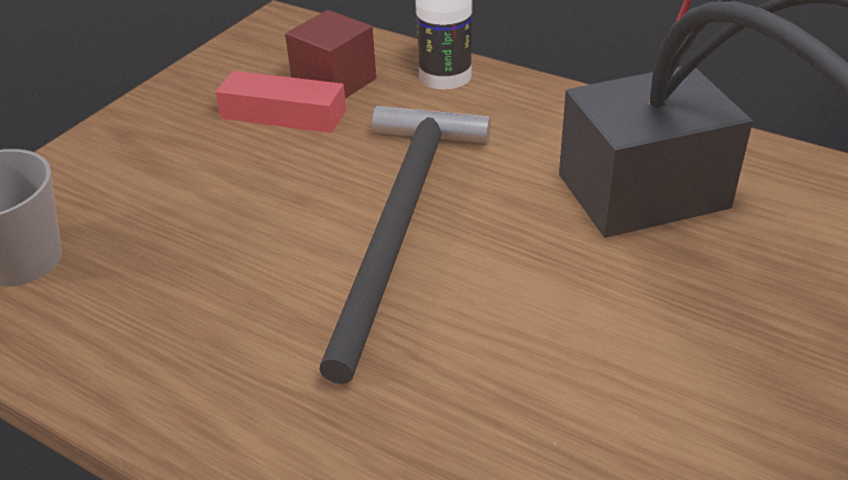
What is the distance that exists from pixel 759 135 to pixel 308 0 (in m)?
1.954

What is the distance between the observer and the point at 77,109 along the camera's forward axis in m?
2.192

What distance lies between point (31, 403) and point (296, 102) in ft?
1.225

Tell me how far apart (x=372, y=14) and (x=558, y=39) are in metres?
0.527

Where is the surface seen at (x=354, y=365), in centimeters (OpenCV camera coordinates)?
(-4.9, 8.8, 63.2)

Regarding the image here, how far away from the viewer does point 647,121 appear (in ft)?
2.349

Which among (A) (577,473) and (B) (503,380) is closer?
(A) (577,473)

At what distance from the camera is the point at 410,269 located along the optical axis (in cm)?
73.0

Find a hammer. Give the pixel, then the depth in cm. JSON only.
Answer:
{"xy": [393, 224], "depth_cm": 73.5}

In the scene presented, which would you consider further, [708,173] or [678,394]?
[708,173]

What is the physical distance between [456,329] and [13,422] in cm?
32.8

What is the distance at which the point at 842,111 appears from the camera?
2079mm

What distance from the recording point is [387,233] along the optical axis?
72.5 cm

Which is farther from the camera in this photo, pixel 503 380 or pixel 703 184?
pixel 703 184

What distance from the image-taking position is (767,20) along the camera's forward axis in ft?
1.690

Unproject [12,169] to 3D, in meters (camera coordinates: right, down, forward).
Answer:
(-0.338, -0.058, 0.743)

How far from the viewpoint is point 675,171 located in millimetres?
724

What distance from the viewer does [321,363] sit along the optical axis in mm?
629
